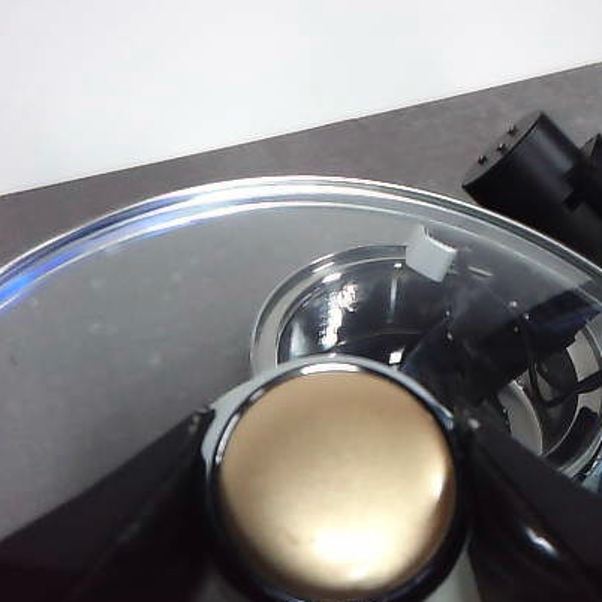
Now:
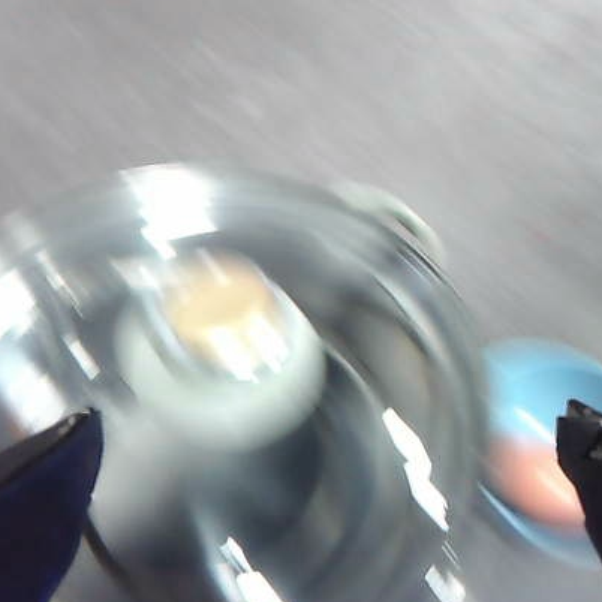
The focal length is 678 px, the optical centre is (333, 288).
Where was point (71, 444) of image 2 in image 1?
on the gripper
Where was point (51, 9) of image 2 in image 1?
[331, 154]
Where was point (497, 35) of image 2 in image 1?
out of view
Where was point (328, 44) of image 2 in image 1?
hidden
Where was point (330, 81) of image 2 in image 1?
hidden
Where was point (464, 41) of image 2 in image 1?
out of view
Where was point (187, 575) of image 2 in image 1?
on the gripper
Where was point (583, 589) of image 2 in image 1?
on the gripper
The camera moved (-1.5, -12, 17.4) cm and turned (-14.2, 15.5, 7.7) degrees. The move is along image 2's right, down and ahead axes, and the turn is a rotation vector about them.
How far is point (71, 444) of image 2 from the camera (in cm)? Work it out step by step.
In image 1: it moves with the camera, so can't triangulate
Depth by eye ≈ 10.3 cm
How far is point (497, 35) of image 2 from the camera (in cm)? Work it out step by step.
In image 1: out of view, so can't triangulate
Depth by eye ≈ 69.3 cm
